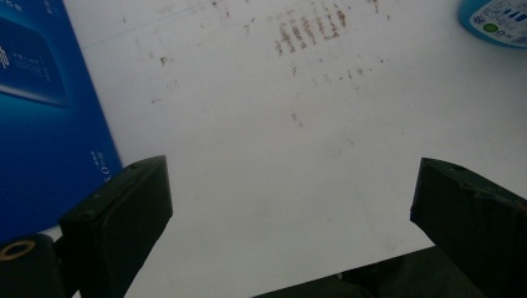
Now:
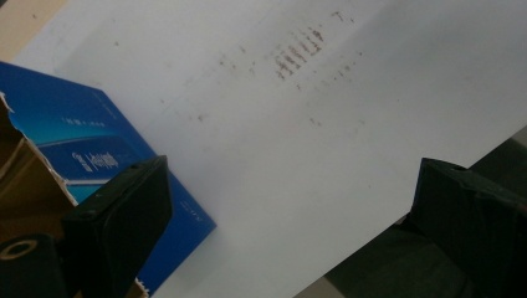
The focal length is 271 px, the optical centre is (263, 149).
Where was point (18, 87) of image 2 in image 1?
out of view
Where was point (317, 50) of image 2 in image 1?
[334, 35]
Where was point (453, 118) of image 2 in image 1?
hidden
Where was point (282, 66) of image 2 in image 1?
[285, 37]
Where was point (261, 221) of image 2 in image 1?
[188, 212]
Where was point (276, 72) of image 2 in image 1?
[275, 42]
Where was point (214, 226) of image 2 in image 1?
hidden
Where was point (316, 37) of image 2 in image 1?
[338, 20]
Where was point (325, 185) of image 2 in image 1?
[279, 198]
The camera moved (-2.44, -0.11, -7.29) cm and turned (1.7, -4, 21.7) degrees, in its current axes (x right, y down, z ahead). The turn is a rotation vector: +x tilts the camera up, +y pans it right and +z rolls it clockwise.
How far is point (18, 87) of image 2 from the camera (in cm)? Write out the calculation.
Same point in image 1: out of view, so can't triangulate
Depth ≈ 23.4 cm
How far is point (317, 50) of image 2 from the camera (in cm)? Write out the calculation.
Same point in image 1: (334, 35)
Lens distortion: small
Without the rotation = (334, 35) rotated by (-1.7, 4, -21.7) degrees = (307, 21)
Disparity in y = 21 - 50 = -29 px
Pixels from centre = 21 - 149 = -128 px
Depth = (focal length · move down - pixels from centre · move ahead) / disparity = (271 · (-0.11) - (-128) · (-7.29)) / (-29) = (-29.81 - 933.12) / (-29) = -962.93 / (-29) = 33.2 cm
